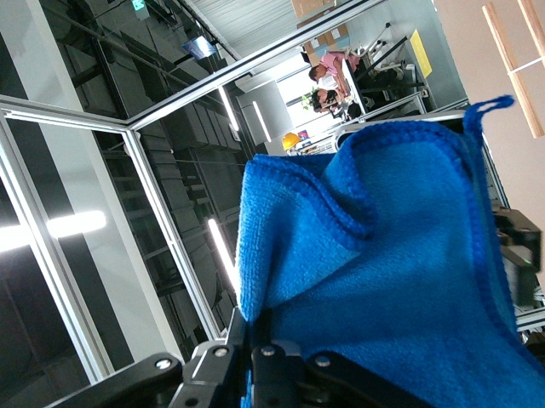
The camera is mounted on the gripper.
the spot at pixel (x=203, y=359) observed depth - 114 millimetres
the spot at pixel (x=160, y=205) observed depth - 1228 millimetres
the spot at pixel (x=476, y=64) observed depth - 929 millimetres
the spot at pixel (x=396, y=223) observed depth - 149 millimetres
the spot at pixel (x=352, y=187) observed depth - 138 millimetres
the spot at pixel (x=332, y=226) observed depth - 135 millimetres
